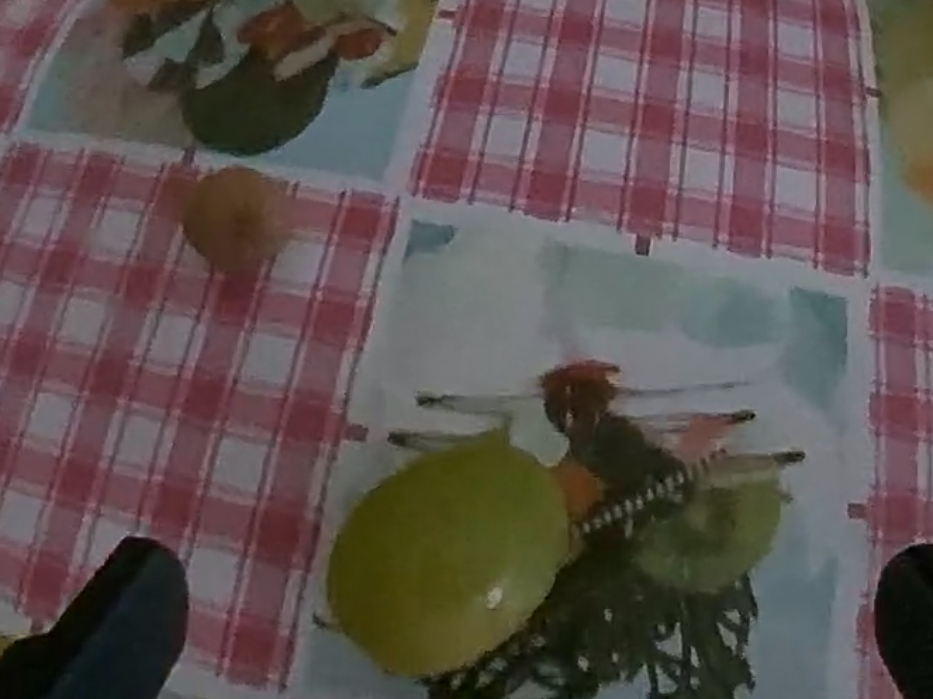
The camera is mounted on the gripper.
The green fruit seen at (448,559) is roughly 1.9 in across.
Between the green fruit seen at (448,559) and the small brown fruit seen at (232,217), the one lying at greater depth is the small brown fruit.
